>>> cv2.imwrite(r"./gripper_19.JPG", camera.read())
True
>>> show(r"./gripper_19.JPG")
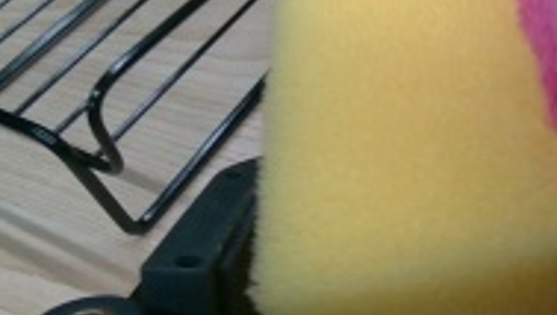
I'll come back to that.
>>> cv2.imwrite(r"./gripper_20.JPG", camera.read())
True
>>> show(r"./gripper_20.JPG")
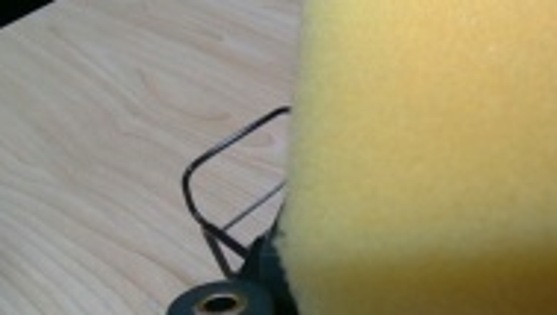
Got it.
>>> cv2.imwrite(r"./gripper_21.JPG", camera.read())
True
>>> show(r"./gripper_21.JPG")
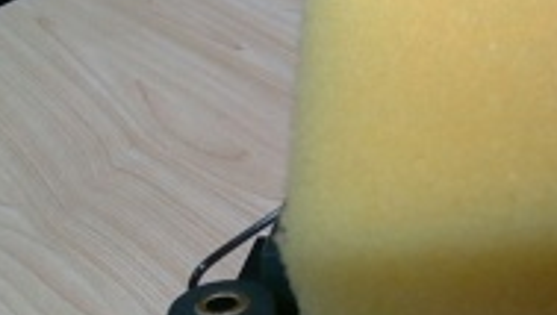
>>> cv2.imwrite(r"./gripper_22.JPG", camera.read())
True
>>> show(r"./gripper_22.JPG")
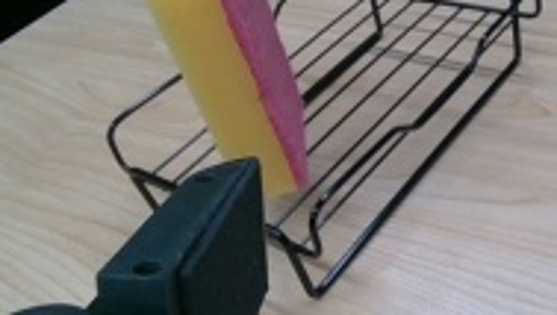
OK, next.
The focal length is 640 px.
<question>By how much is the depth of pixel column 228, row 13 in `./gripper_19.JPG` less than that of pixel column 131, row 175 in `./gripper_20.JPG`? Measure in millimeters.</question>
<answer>123</answer>
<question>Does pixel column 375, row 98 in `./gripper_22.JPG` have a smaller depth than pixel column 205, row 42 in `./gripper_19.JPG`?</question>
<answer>No.</answer>
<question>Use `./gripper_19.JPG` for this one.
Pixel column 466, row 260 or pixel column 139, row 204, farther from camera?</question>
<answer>pixel column 139, row 204</answer>
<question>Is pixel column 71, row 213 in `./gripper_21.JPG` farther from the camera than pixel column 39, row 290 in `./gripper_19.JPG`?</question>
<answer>Yes.</answer>
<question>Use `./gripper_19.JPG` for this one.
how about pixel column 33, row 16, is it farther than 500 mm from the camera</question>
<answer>No.</answer>
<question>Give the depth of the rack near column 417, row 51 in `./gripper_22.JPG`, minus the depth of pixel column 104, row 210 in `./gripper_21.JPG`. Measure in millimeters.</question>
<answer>79</answer>
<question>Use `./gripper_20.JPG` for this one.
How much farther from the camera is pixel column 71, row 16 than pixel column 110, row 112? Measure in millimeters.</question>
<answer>115</answer>
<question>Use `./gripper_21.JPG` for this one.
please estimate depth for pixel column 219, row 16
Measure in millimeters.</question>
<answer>434</answer>
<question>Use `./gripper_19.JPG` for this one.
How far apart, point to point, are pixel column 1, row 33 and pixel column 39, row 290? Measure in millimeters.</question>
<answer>144</answer>
